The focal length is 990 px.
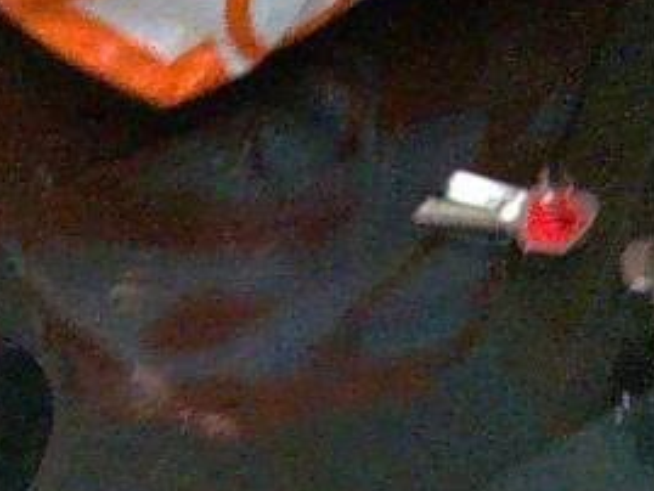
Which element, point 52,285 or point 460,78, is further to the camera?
point 460,78

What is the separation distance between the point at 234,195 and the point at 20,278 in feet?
0.239

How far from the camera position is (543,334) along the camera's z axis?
0.286 meters

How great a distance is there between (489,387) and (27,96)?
19.1 cm

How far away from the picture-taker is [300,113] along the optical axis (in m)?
0.340

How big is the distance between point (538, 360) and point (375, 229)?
6.5cm

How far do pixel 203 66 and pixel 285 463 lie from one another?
13.8 cm

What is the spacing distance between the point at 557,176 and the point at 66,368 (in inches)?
6.47

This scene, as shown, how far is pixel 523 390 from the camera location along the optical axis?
27.6cm

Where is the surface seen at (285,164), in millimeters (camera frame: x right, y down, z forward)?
(-14, -26, 328)

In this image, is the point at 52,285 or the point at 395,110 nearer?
the point at 52,285

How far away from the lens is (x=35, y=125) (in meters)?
0.340

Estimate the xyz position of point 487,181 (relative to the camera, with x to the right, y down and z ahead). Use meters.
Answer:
(0.050, -0.019, 0.314)

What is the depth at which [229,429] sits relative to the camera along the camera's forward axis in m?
0.271

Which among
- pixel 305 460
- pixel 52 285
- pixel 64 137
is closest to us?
pixel 305 460

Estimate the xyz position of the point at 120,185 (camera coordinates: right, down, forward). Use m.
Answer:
(-0.068, -0.019, 0.324)

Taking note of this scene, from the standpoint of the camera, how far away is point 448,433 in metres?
0.270

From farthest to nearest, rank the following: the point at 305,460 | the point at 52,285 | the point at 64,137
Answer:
the point at 64,137 > the point at 52,285 > the point at 305,460

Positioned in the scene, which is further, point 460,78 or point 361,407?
point 460,78

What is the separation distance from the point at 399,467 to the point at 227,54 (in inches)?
5.88

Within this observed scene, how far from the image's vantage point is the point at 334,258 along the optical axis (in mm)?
304

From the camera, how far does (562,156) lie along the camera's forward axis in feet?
1.070

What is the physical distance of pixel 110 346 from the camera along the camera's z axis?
0.944 feet
